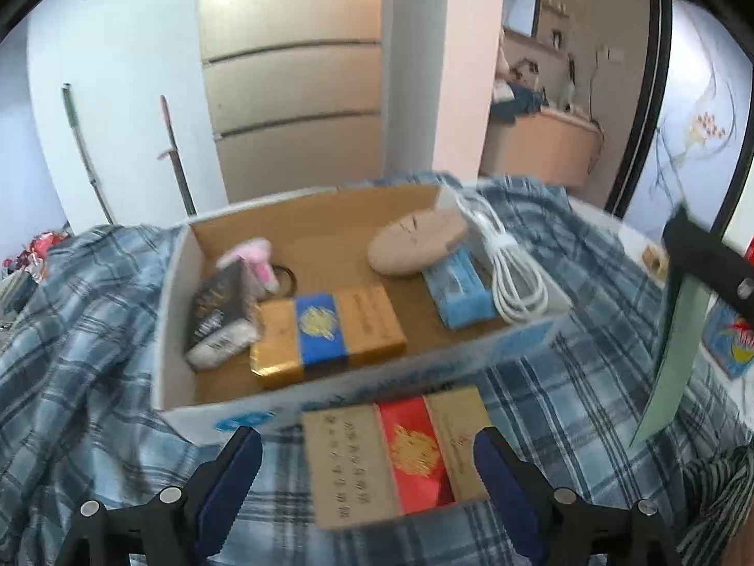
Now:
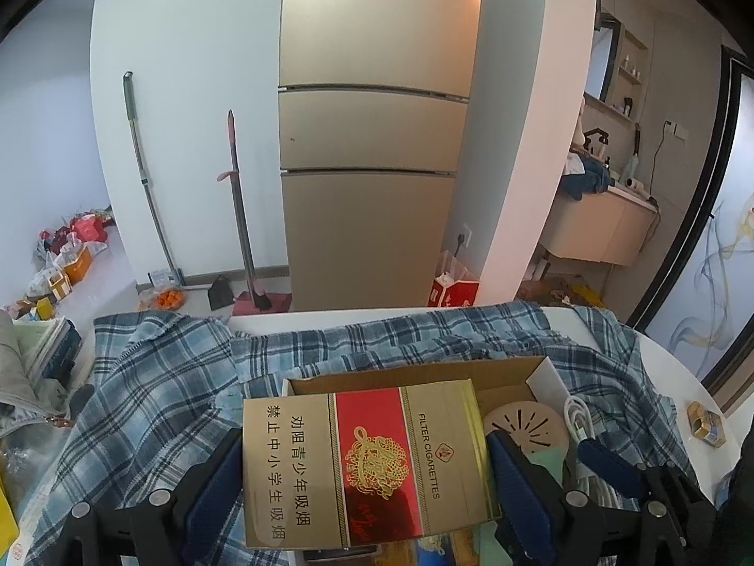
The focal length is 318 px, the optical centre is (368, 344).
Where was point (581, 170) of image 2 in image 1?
[511, 97]
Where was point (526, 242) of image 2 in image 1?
[466, 171]
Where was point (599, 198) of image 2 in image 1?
[533, 120]
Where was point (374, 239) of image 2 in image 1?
[312, 184]
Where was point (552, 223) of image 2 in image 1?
[491, 149]
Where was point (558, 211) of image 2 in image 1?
[494, 137]
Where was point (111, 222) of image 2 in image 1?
[68, 237]
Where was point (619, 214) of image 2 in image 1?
[558, 134]
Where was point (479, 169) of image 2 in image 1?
[409, 110]
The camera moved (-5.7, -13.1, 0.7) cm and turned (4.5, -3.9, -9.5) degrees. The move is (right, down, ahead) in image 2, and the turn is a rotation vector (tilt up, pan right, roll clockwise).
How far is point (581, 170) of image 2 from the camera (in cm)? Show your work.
Same point in image 1: (511, 97)
Lens distortion: too large to triangulate
Estimated depth ≈ 90.0 cm
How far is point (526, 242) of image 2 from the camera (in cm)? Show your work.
Same point in image 1: (466, 171)
Lens distortion: too large to triangulate
Estimated depth ≈ 116.5 cm
